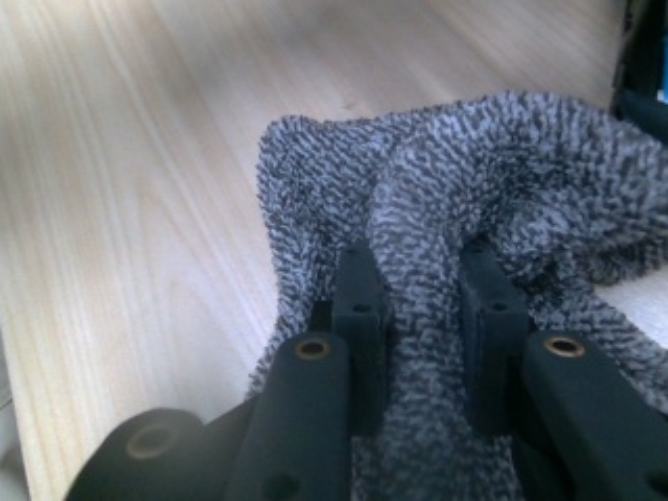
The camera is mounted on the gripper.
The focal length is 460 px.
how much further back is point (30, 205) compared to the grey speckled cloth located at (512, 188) The camera's distance to point (30, 205) is greater than its distance to the grey speckled cloth located at (512, 188) by 106 mm.
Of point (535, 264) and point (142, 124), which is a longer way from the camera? Depth comparison of point (535, 264) and point (142, 124): the farther is point (142, 124).
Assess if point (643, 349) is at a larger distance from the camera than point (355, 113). No
